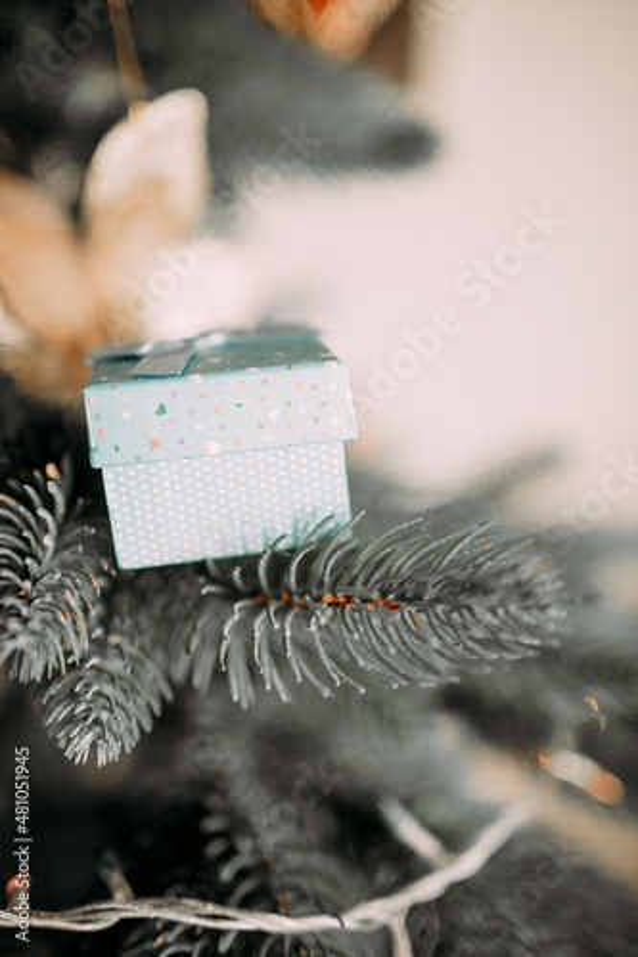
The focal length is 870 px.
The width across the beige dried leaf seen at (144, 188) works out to 0.03 m.
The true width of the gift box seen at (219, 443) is 0.05 m.
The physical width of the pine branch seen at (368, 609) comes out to 0.03 m.
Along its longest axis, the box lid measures 0.05 m.
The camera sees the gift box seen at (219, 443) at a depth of 0.17 m.
